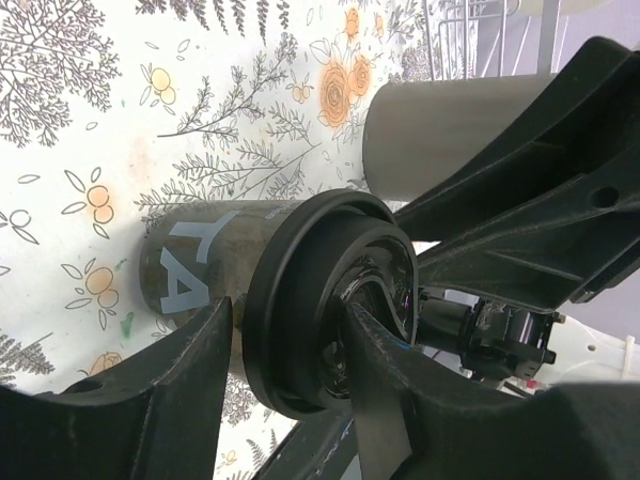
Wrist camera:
<question>Relative to the gripper, how far over to the left or right is the grey cylindrical holder at (424, 127) (cm)?</question>
<answer>10.4 centimeters to the right</answer>
<question>i need the depth for the grey cylindrical holder at (424, 127)
Give it in cm.</question>
<answer>around 32.2 centimeters</answer>
